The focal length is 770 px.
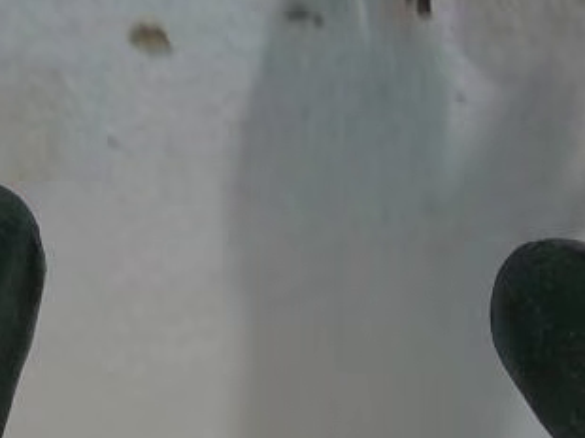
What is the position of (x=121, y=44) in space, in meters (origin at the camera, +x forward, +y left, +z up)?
(0.151, 0.034, 0.035)

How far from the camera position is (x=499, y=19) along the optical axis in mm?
172

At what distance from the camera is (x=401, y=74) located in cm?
17.3

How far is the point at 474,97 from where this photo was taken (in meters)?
0.182

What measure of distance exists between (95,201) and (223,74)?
40 mm

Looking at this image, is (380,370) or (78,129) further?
(380,370)

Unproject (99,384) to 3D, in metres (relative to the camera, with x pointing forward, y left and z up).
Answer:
(0.197, 0.051, -0.043)

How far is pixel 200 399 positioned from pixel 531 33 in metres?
0.126

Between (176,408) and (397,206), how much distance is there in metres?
0.082

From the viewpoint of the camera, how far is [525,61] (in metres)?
0.180

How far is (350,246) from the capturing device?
0.643 ft

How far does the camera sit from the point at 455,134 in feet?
0.610

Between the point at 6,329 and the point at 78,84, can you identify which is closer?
the point at 6,329

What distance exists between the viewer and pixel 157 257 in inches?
7.14

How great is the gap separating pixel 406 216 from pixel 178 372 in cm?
7.3

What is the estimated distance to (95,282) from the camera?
0.590ft

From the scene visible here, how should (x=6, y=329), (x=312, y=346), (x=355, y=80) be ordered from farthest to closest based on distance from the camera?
(x=312, y=346), (x=355, y=80), (x=6, y=329)

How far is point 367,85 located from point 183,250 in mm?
57

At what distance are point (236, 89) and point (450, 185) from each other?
62mm

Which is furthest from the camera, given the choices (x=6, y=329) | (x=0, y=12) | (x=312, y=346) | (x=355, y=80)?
(x=312, y=346)

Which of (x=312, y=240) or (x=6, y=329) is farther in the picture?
(x=312, y=240)

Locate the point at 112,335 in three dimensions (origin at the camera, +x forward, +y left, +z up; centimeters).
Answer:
(19.0, 4.6, -2.9)

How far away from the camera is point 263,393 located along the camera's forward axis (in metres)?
0.216
